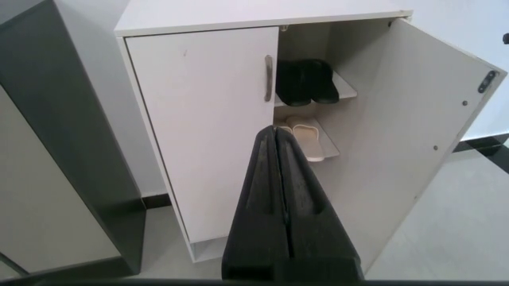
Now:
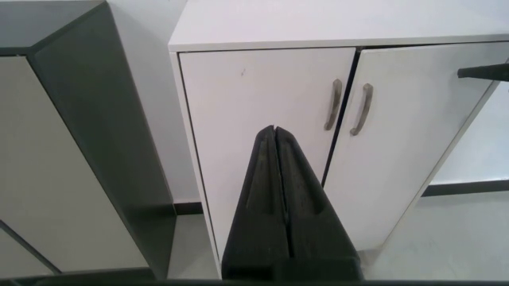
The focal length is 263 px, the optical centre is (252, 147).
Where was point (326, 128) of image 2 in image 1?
[266, 100]
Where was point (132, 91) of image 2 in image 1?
[87, 87]
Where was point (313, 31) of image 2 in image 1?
[243, 15]
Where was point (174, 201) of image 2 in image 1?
[142, 195]
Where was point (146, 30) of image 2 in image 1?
[96, 26]
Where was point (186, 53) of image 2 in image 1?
[132, 38]
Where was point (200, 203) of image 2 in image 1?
[167, 195]
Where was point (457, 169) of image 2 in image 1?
hidden
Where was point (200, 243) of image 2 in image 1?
[172, 232]
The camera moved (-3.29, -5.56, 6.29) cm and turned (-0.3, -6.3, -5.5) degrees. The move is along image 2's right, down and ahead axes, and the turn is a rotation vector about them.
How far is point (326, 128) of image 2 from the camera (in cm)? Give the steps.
Match in image 1: (266, 100)
Lens distortion: small
Corrected for the turn = (266, 100) rotated by (0.3, 6.3, 5.5) degrees = (300, 101)
Shift in y = 101 - 128 = -27 px
Pixels from centre = 101 - 147 = -46 px
Depth = (focal length * move down - pixels from centre * move ahead) / shift = (263 * (-5.56) - (-46) * 6.29) / (-27) = (-1462.28 - (-289.34)) / (-27) = -1172.94 / (-27) = 43.4 cm
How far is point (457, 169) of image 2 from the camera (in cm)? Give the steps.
Match in image 1: hidden, so can't triangulate
Depth ~ 104.0 cm
